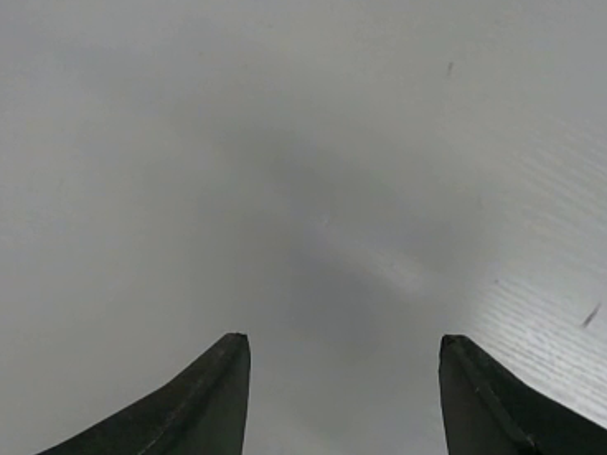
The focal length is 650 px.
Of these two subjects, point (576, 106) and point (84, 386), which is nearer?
point (576, 106)

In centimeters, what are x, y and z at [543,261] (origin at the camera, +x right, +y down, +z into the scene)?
(11.1, 1.6, 29.3)

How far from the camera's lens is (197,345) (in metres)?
0.324

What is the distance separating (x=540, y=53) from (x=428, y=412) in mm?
177

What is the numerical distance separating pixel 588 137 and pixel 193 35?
19.8 centimetres

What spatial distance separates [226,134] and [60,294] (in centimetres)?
11.9

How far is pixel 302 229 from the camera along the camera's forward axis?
0.317 metres

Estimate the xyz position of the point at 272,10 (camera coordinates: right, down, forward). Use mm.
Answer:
(-14, -107, 327)

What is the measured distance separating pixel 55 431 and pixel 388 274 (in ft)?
0.617

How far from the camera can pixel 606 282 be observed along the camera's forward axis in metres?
0.287

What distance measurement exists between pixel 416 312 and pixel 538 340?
0.058 m

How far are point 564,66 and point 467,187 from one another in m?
0.072

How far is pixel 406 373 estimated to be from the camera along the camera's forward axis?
0.302 m

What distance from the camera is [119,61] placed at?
34.2cm

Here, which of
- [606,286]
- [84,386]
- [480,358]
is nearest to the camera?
[480,358]

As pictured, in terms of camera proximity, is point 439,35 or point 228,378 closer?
point 228,378

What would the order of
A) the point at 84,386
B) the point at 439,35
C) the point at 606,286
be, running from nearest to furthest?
the point at 606,286 → the point at 439,35 → the point at 84,386

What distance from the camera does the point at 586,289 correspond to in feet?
0.946

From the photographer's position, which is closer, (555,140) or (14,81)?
(555,140)

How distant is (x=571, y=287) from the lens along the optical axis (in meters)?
0.290

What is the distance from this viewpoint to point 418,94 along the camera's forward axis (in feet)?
1.017

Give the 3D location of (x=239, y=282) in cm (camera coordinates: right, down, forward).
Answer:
(-3.1, 2.7, 32.1)

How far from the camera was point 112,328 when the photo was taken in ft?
1.093
